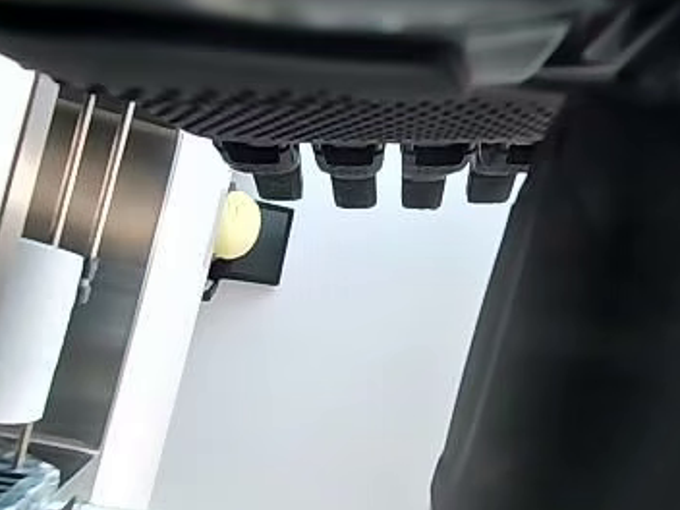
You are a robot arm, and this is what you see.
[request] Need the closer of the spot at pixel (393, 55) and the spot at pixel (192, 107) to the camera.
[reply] the spot at pixel (393, 55)
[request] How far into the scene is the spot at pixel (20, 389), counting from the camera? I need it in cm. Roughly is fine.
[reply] about 38 centimetres
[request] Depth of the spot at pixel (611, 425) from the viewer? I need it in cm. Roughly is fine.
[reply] about 5 centimetres
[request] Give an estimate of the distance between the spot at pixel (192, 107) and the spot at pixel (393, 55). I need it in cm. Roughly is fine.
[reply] about 4 centimetres
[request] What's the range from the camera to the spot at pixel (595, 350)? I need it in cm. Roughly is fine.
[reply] about 5 centimetres
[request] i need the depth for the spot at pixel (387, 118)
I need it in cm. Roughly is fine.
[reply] about 8 centimetres
